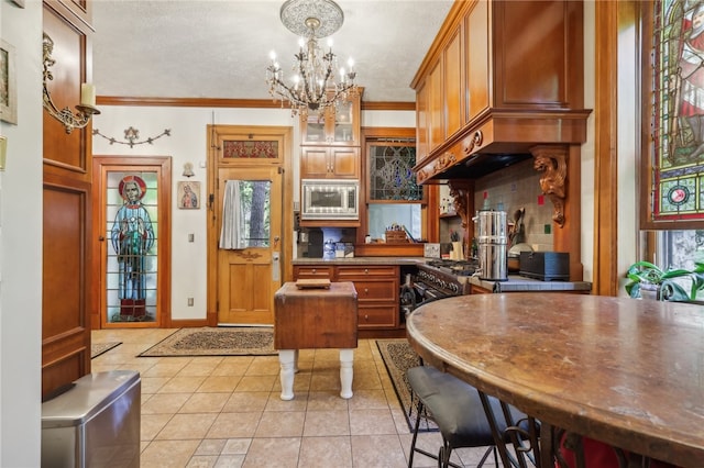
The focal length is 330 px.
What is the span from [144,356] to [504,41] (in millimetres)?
4017

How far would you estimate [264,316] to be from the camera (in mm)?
4297

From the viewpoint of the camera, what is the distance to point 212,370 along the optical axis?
2.88m

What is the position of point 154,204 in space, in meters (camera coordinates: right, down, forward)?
(-2.61, -0.39, 4.36)

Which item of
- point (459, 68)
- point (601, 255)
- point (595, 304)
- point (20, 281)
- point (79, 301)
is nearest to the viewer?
point (20, 281)

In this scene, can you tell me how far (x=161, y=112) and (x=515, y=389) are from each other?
5048 millimetres

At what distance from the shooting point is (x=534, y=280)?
79.1 inches

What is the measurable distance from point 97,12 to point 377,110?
2994 mm

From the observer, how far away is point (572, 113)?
201 centimetres

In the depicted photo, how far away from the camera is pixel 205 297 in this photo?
169 inches

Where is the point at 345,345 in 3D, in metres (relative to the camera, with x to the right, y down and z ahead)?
(-0.04, 0.78, 2.31)

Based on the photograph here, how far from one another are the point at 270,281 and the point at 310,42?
9.28ft

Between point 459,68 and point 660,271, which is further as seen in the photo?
point 459,68

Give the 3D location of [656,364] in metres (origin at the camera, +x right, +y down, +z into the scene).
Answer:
(0.58, 0.25, 0.63)

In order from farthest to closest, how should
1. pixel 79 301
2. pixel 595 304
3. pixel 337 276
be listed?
1. pixel 337 276
2. pixel 79 301
3. pixel 595 304

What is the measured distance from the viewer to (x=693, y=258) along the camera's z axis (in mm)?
1638

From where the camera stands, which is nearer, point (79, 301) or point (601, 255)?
point (79, 301)

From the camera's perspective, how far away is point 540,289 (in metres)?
1.91

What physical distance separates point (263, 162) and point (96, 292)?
8.89ft

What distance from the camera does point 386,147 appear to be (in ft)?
14.7

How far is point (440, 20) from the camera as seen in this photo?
2.75m

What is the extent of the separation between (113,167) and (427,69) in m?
4.05

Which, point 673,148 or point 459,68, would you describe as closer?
point 673,148
